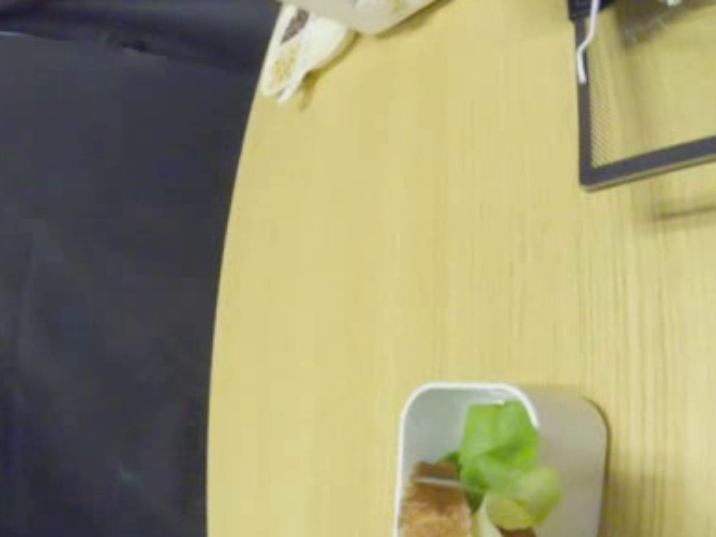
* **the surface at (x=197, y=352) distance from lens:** 1043mm
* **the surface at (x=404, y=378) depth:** 298mm
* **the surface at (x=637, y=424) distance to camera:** 189mm
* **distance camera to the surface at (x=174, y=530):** 993mm
